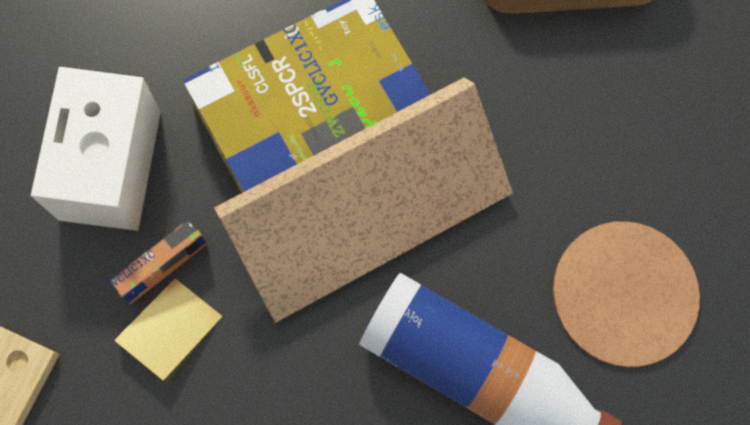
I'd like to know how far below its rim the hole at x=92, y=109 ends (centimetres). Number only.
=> 1.5
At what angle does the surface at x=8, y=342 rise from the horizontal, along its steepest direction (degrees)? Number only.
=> 0
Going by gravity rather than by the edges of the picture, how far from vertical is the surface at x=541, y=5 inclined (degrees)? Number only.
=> 0
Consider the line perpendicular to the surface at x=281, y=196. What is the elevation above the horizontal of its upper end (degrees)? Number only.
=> 49
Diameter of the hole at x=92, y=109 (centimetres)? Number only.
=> 1.1
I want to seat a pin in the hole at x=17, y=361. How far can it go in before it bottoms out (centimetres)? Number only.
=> 0.5
